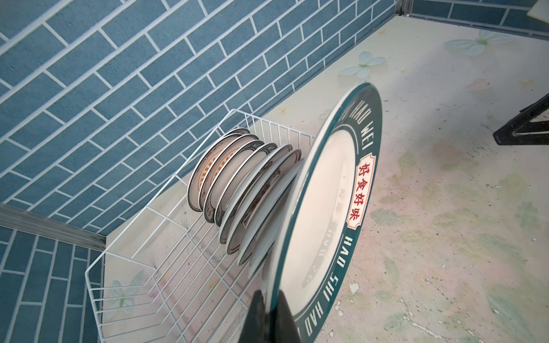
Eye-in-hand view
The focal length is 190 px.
camera to the spot at pixel (206, 115) distance pls
Roughly is fine.
Answer:
about 545 millimeters
Can you tell how much farther the camera is from the spot at pixel (194, 261) than from the spot at pixel (439, 231)? Roughly is fine.
Answer:
about 130 millimeters
Quick one: depth of the spot at pixel (69, 284)? Roughly is fine.
Answer:
about 487 millimeters
in the picture how much farther away the spot at pixel (129, 218) is than the spot at pixel (465, 132)
Roughly is fine.
Answer:
about 231 millimeters
What's the distance to the spot at pixel (298, 51) from the camera position? Roughly is fine.
Answer:
about 562 millimeters
Find the real distance, not the image one, between the spot at pixel (465, 132) and the spot at pixel (439, 231). Roughly is fine.
Answer:
about 198 millimeters
